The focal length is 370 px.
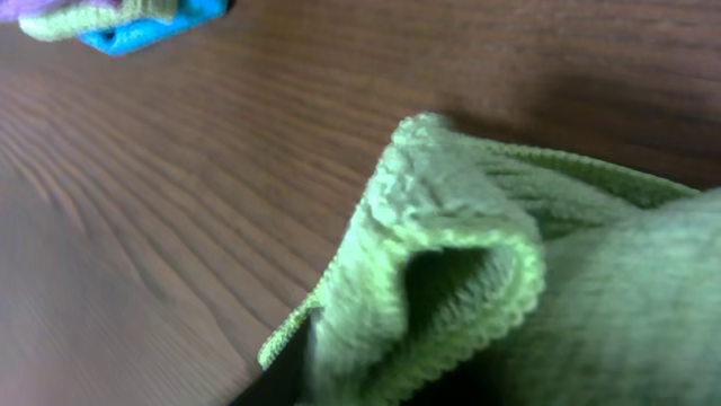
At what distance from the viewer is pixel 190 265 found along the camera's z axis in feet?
0.605

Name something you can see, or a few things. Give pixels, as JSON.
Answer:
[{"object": "cloth", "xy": [462, 236]}]

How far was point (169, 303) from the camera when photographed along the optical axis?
0.190m

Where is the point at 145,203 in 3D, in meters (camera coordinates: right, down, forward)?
(-0.122, 0.001, 0.210)

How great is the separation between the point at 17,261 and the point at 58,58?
166mm

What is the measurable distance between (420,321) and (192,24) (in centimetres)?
20.5

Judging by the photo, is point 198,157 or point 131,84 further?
point 131,84

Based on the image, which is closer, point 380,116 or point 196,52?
point 380,116

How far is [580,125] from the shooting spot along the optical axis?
0.346ft

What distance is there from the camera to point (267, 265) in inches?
6.27

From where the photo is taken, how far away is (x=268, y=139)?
166mm

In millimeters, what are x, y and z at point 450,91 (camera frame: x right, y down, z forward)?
(32, -38, 126)

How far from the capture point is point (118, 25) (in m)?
0.214

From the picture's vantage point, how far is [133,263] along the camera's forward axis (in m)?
0.210

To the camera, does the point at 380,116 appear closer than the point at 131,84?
Yes

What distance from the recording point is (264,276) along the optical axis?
159 millimetres

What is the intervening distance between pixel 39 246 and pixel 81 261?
0.065 meters

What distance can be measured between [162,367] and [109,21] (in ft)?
0.582
